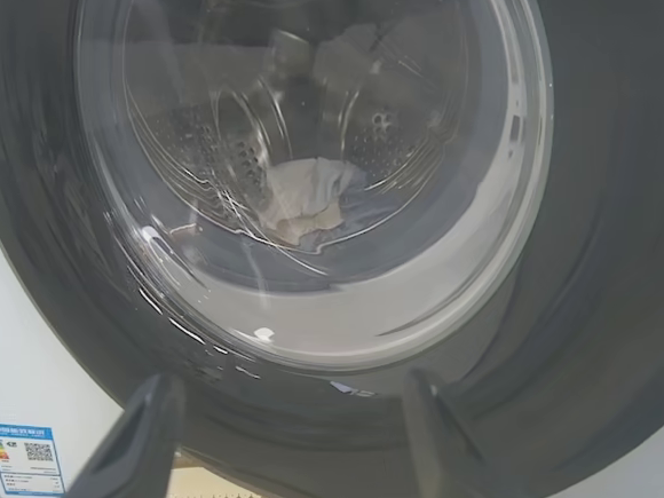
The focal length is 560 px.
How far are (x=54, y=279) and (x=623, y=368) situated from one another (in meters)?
0.362

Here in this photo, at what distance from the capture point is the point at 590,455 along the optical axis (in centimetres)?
27.0

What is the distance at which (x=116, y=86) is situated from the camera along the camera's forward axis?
0.382 meters

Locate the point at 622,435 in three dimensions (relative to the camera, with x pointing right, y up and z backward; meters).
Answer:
(0.136, -0.088, -0.261)

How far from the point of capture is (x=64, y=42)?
353mm

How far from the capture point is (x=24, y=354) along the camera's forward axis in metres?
0.464

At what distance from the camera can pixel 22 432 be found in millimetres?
504

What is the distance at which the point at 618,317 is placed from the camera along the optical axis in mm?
249

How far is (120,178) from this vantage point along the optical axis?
407 mm

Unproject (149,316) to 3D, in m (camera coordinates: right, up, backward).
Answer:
(-0.132, -0.049, -0.397)

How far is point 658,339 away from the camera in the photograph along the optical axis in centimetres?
24.1

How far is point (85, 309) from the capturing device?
15.71 inches

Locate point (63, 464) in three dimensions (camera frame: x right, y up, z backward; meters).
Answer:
(-0.265, -0.212, -0.525)
